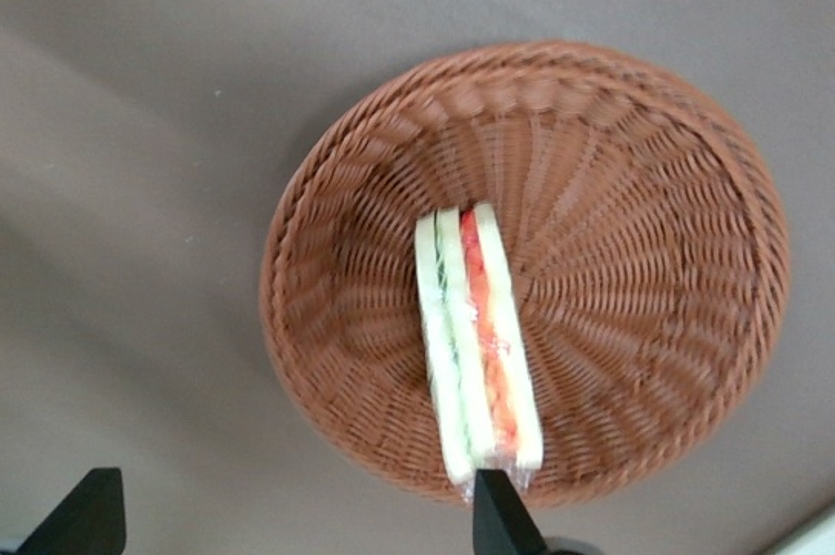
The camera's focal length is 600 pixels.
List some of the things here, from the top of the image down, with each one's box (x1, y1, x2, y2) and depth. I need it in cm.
- brown wicker basket: [261, 41, 789, 506]; 35.7 cm
- wrapped sandwich: [414, 204, 543, 500]; 31.1 cm

